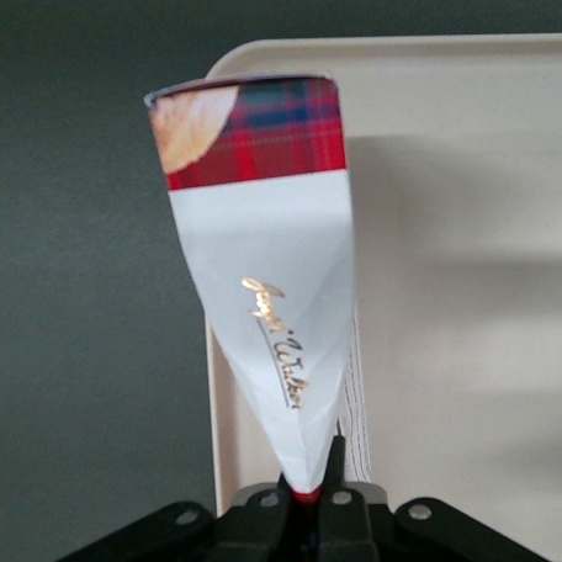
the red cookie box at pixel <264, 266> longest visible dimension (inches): 3.6
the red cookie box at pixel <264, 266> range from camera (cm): 11.4
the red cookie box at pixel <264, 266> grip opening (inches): 1.5
